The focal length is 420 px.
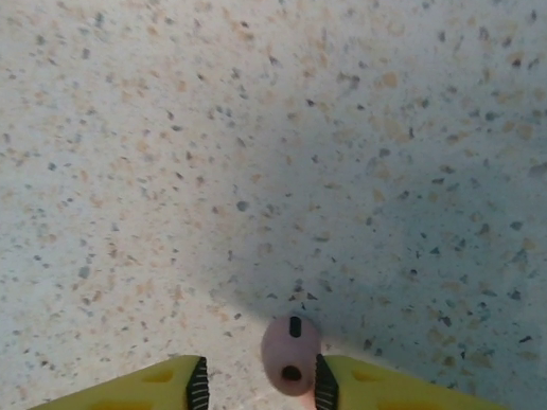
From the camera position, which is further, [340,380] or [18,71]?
[18,71]

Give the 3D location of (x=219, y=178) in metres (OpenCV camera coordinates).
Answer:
(-0.016, -0.008, 0.120)

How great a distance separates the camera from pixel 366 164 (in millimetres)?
106

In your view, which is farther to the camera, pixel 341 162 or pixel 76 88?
pixel 76 88

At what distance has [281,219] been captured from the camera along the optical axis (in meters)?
0.11

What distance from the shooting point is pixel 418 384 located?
7.3 centimetres

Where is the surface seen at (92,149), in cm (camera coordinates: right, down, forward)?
(-6.0, -1.8, 13.6)

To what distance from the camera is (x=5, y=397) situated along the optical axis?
14.9 centimetres

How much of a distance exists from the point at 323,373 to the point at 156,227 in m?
0.07

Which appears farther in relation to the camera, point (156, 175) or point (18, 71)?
point (18, 71)

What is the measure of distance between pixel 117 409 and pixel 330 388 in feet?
0.13

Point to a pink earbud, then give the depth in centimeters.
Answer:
[289,355], 10.0 centimeters

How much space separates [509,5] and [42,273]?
0.522ft

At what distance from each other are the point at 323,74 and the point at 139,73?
0.06 m

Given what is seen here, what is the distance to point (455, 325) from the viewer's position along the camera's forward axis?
9.9 centimetres

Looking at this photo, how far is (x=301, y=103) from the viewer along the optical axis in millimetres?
112

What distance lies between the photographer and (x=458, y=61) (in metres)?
0.10

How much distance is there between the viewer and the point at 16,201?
14.8 cm
